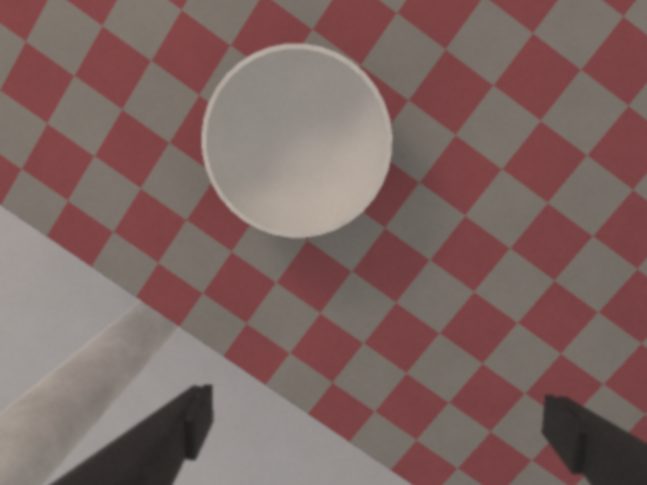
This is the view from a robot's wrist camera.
Prompt: Where along the depth axis is the bowl at pixel (297, 140), counting from the camera?
Response: About 13.6 in.

Prompt: How far off is point (455, 148) from whoever took this picture?
Response: Looks like 13.6 in.

Prompt: So which is further, point (269, 477) or point (319, 383)?
Response: Point (269, 477), I'd say.

Prompt: Depth of point (208, 197) from the viewer?
Response: It's 14.3 in away.

